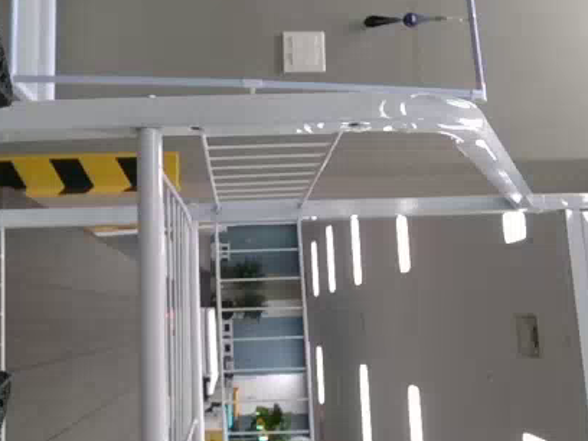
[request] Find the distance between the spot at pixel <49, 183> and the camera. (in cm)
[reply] 152.0 cm.
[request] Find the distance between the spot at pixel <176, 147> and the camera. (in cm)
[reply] 156.7 cm.
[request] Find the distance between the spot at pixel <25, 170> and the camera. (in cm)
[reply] 151.9 cm.
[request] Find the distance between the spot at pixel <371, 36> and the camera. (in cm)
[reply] 165.8 cm.
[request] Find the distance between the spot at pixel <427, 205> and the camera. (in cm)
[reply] 53.3 cm.
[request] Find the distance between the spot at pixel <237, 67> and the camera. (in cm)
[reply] 161.3 cm.
